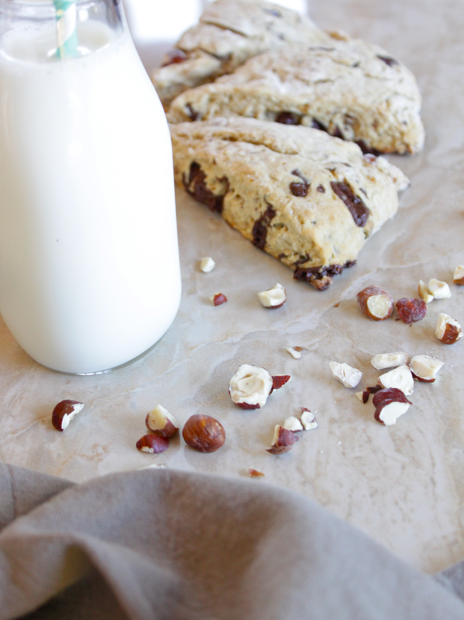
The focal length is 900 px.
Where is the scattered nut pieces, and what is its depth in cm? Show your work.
Location: (250, 387)
Opposite edges: (241, 407), (259, 367)
Size in pixels = sqrt((259 - 241)^2 + (407 - 367)^2) = 44 px
Physical size: about 1.4 cm
Distance = focal length * physical size / size in pixels = 900 * 1.4 / 44 = 28.6 cm
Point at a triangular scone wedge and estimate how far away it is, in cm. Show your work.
Location: (319, 94)
Opposite edges: (178, 96), (420, 101)
Size in pixels = sqrt((420 - 178)^2 + (101 - 96)^2) = 242 px
Physical size: about 10.3 cm
Distance = focal length * physical size / size in pixels = 900 * 10.3 / 242 = 38.3 cm
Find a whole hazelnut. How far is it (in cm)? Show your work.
Location: (204, 433)
Opposite edges: (184, 425), (223, 441)
Size in pixels = sqrt((223 - 184)^2 + (441 - 425)^2) = 42 px
Physical size: about 1.3 cm
Distance = focal length * physical size / size in pixels = 900 * 1.3 / 42 = 27.9 cm
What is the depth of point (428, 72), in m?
0.453
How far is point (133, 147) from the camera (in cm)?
25.4
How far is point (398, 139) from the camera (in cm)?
38.7
